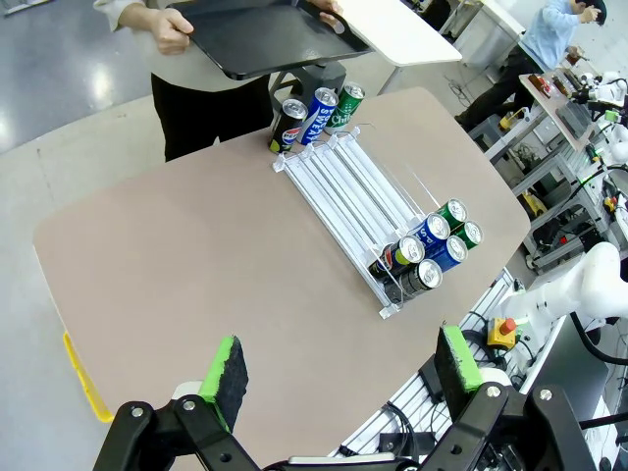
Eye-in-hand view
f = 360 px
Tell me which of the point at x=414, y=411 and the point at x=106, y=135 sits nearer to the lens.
point at x=414, y=411
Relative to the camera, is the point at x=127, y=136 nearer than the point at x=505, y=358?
no
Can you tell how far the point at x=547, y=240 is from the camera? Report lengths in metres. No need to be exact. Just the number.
2.2
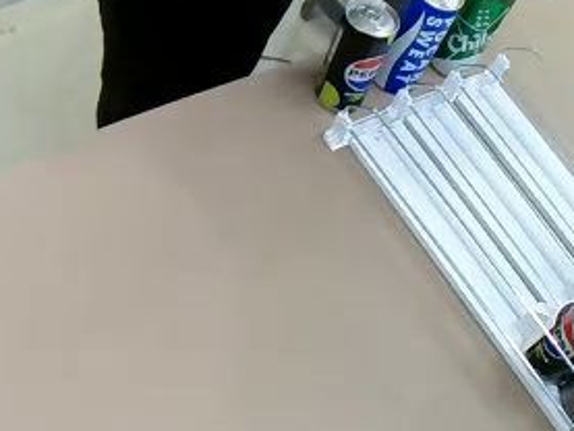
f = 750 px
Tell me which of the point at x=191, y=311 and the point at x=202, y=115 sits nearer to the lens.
point at x=191, y=311
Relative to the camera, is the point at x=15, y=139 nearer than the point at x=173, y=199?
no
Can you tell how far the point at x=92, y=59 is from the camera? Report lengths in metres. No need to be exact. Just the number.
1.8
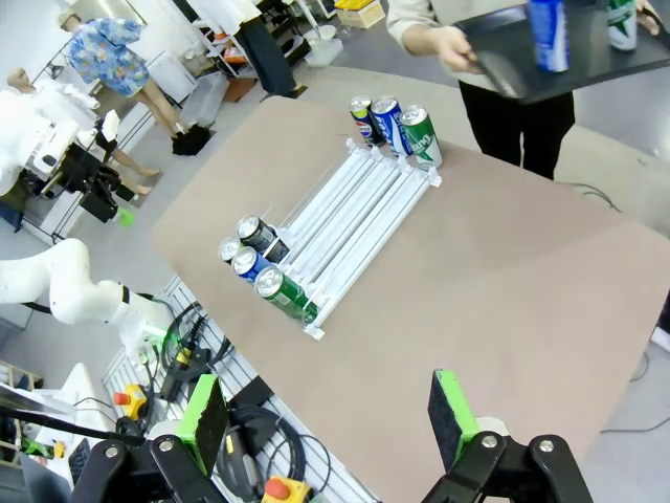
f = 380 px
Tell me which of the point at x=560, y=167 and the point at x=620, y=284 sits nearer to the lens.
point at x=620, y=284
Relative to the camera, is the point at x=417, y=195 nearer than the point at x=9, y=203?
yes
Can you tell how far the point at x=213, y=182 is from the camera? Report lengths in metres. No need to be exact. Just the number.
1.0
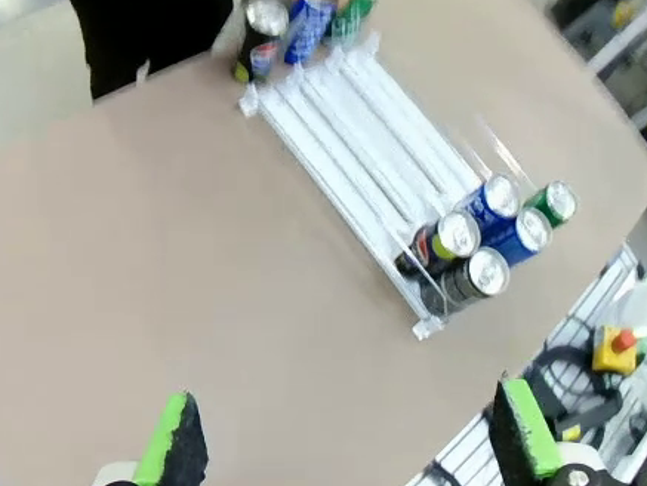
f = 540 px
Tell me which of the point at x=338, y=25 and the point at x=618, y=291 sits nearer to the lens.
point at x=338, y=25
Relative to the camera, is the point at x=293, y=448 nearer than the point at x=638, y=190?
yes
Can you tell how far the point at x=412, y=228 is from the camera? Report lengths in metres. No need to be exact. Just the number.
0.7
